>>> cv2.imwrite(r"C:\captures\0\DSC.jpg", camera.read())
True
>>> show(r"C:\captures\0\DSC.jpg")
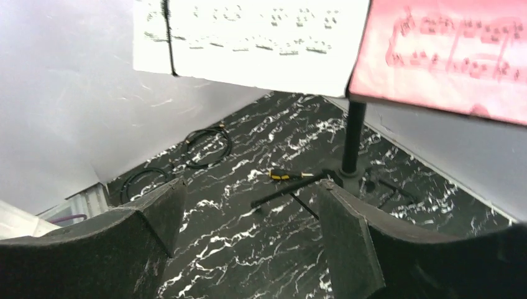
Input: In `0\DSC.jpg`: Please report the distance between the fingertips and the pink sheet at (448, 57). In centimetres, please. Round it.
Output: 14 centimetres.
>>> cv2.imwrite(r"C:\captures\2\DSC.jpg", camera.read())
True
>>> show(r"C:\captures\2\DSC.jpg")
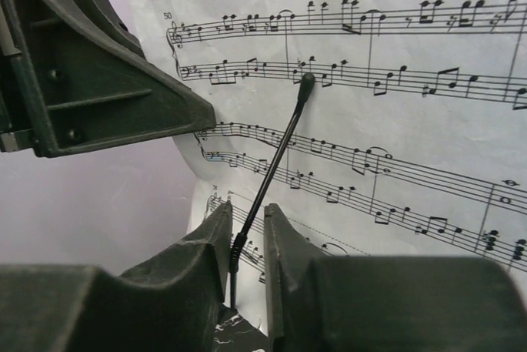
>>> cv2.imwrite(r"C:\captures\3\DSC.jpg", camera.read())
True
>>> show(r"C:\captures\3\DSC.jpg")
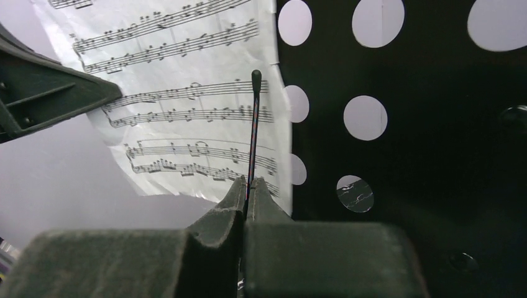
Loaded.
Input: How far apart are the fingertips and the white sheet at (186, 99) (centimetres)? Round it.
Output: 10 centimetres.
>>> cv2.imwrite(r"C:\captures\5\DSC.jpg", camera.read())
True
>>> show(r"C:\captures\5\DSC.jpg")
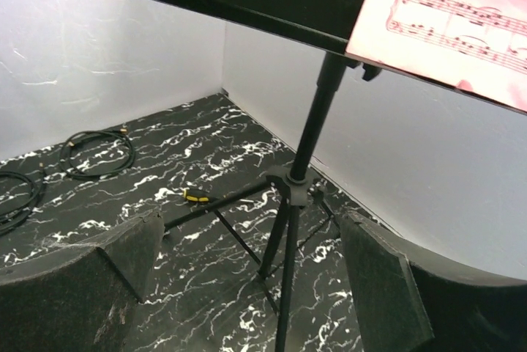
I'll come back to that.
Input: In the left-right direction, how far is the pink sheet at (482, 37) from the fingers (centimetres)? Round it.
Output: 14 centimetres to the right.
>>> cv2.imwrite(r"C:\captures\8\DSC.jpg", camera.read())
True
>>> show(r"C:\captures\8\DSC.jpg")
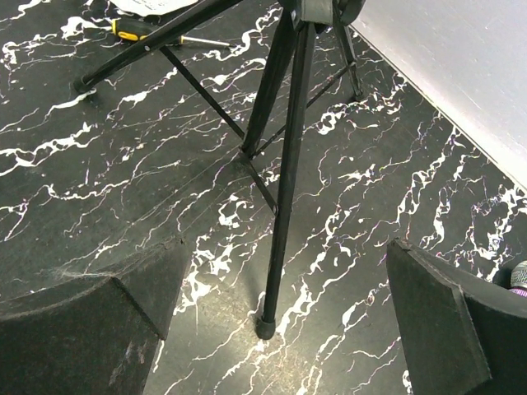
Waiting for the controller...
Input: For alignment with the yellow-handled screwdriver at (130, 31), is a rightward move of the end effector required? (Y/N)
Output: N.
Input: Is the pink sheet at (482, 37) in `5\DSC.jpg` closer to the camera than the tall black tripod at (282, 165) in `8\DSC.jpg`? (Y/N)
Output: Y.
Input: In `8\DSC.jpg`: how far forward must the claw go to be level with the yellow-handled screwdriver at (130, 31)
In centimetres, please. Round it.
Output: 37 centimetres.
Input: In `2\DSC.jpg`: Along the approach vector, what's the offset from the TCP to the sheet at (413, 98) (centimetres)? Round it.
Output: 1 centimetre.
